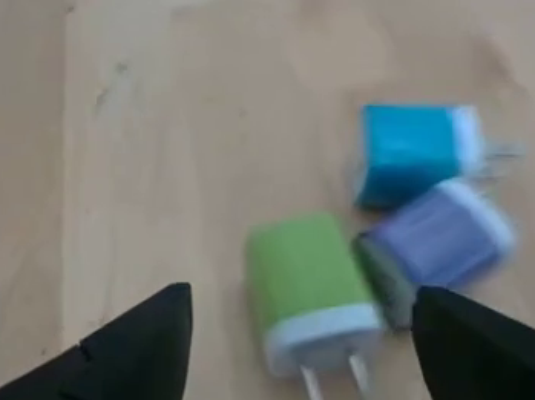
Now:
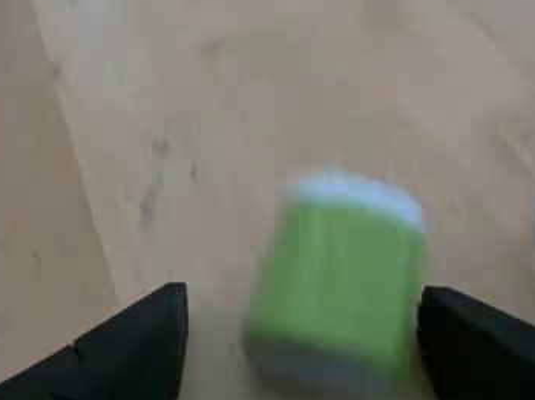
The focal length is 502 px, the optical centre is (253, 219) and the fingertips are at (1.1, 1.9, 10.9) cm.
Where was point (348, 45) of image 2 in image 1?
[276, 25]
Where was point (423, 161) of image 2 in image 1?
[295, 108]
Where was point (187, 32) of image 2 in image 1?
[167, 1]
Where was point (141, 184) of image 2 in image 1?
[101, 86]
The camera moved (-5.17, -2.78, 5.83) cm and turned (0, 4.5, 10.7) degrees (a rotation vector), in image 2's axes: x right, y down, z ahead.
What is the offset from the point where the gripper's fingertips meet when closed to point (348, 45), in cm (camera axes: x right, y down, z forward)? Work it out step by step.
Same point in image 1: (276, 25)
Lens distortion: small
Corrected for the turn = (276, 25) rotated by (0, -4.5, -10.7) degrees = (200, 27)
Parallax in x = 200 - 348 = -148 px
Pixels from centre = 200 - 253 = -53 px
Depth = (focal length * move right - pixels from centre * move ahead) / parallax = (502 * (-5.17) - (-53) * 5.83) / (-148) = (-2595.34 - (-308.99)) / (-148) = -2286.35 / (-148) = 15.4 cm
Right of the camera = (x - centre x) * depth / focal length = (348 - 253) * 15.4 / 502 = 2.9 cm
Down from the camera = (y - centre y) * depth / focal length = (45 - 219) * 15.4 / 502 = -5.3 cm
From the fingertips = (right, down, depth) - fingertips = (2.9, -5.3, 15.4) - (1.1, 1.9, 10.9) = (1.8, -7.2, 4.5) cm
Between the fingers? no
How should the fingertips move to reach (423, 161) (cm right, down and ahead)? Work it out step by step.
Same point in image 1: (295, 108)
Lens distortion: small
Corrected for the turn = (295, 108) rotated by (0, -4.5, -10.7) degrees = (234, 106)
Parallax in x = 234 - 423 = -189 px
Pixels from centre = 234 - 253 = -19 px
Depth = (focal length * move right - pixels from centre * move ahead) / parallax = (502 * (-5.17) - (-19) * 5.83) / (-189) = (-2595.34 - (-110.77)) / (-189) = -2484.57 / (-189) = 13.1 cm
Right of the camera = (x - centre x) * depth / focal length = (423 - 253) * 13.1 / 502 = 4.4 cm
Down from the camera = (y - centre y) * depth / focal length = (161 - 219) * 13.1 / 502 = -1.5 cm
From the fingertips = (right, down, depth) - fingertips = (4.4, -1.5, 13.1) - (1.1, 1.9, 10.9) = (3.3, -3.4, 2.2) cm
Between the fingers? no
